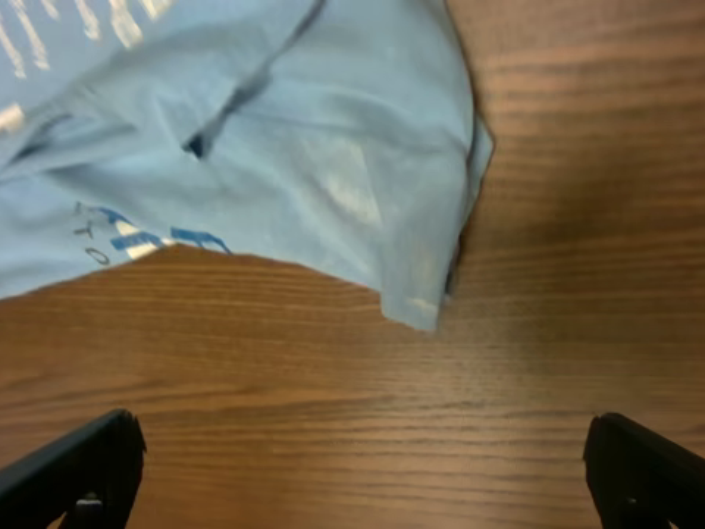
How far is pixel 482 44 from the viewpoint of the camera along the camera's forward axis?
0.189 metres

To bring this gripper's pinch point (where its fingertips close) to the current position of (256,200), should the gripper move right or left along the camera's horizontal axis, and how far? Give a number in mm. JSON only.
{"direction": "left", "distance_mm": 51}

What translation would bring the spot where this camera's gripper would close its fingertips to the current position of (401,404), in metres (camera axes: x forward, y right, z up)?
(0.161, 0.025, -0.041)

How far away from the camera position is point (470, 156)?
203 millimetres

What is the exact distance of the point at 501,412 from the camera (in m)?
0.236

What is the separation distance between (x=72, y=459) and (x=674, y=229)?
0.209 metres

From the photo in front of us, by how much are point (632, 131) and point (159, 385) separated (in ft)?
0.993

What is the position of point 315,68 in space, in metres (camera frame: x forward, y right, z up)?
(0.216, -0.017, 0.089)

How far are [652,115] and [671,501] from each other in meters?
0.155

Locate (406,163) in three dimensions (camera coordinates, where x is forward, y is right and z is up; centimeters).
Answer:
(21.4, 2.4, 4.5)

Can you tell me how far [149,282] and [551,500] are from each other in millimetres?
257

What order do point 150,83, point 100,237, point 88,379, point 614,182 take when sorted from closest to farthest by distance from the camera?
1. point 614,182
2. point 150,83
3. point 100,237
4. point 88,379

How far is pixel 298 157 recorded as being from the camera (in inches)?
9.12

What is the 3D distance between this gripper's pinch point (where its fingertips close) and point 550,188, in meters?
0.146

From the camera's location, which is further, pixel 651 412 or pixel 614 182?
pixel 651 412

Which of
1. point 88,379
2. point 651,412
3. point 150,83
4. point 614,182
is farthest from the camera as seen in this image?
point 88,379

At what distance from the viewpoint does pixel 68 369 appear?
34.6 centimetres

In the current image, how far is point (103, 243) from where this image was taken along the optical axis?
11.49 inches

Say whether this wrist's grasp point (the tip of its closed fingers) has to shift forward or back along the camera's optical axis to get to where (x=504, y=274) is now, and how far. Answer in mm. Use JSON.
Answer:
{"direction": "forward", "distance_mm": 120}

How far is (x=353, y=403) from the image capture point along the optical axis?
10.50 inches

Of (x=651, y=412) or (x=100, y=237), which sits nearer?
(x=651, y=412)

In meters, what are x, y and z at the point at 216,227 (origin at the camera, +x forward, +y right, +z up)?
(0.258, -0.073, 0.020)

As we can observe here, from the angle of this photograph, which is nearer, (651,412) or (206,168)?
(651,412)

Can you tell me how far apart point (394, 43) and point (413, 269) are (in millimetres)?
99

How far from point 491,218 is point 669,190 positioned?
0.068m

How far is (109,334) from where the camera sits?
31.9 cm

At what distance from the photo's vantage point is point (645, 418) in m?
0.212
